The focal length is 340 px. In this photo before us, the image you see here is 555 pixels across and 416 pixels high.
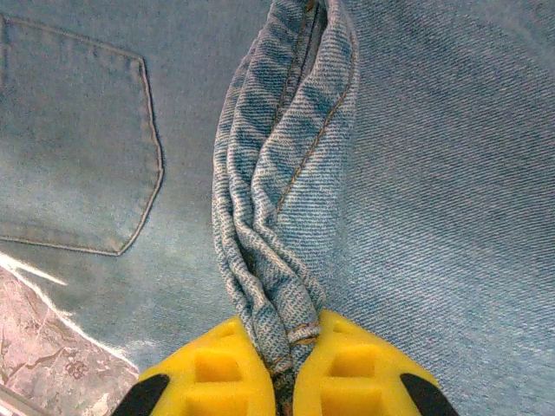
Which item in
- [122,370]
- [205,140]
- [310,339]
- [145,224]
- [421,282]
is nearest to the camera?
[310,339]

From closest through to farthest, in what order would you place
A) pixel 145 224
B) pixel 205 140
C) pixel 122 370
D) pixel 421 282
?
1. pixel 421 282
2. pixel 205 140
3. pixel 145 224
4. pixel 122 370

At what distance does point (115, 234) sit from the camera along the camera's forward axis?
24.1 centimetres

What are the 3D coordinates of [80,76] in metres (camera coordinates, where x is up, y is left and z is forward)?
(0.092, 0.139, 0.235)

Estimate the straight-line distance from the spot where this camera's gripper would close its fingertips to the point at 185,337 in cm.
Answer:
14.6

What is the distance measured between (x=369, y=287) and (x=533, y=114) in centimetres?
11.6

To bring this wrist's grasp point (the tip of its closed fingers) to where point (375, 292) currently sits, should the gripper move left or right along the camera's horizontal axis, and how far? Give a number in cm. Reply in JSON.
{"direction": "right", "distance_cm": 4.9}

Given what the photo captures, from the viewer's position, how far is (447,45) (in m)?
0.17

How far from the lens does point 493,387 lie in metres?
0.17

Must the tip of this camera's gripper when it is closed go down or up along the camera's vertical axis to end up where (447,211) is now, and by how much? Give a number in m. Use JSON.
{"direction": "up", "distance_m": 0.034}

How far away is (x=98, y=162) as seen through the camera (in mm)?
242

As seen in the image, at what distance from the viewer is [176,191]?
9.08 inches

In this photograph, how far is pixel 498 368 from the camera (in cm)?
17.0

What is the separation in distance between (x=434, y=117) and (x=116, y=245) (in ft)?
0.72

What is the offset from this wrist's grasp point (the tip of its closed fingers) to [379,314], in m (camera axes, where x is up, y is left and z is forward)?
(-0.019, -0.051, 0.082)

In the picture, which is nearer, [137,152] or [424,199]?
[424,199]

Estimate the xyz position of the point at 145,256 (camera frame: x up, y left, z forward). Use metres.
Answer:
(-0.034, 0.093, 0.236)

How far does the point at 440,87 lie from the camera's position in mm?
171

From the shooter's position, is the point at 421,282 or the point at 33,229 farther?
the point at 33,229

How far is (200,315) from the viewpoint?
220mm

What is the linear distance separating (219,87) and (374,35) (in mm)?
95

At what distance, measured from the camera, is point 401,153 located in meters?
0.17

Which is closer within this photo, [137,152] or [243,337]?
[243,337]

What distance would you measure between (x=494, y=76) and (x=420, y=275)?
0.10m

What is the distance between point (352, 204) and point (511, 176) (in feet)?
0.26

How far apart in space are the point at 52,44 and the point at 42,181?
0.321ft

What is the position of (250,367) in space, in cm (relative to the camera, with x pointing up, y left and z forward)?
(-3.4, 0.6, 7.2)
